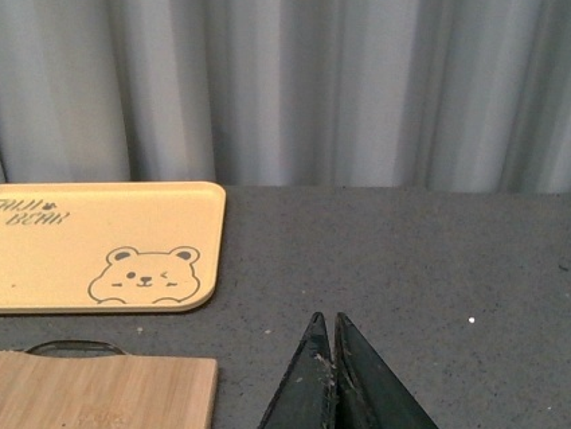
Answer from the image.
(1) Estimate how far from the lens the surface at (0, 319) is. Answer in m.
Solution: 0.484 metres.
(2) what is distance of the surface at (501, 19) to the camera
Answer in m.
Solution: 0.592 metres.
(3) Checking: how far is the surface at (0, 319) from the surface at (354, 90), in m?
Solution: 0.458 metres.
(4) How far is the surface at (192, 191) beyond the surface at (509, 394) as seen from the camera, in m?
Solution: 0.265 metres.
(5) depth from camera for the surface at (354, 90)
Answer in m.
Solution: 0.654 metres.
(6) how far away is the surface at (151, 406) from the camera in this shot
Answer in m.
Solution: 0.375 metres.
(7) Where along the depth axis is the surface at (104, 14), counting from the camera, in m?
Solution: 0.598 metres.
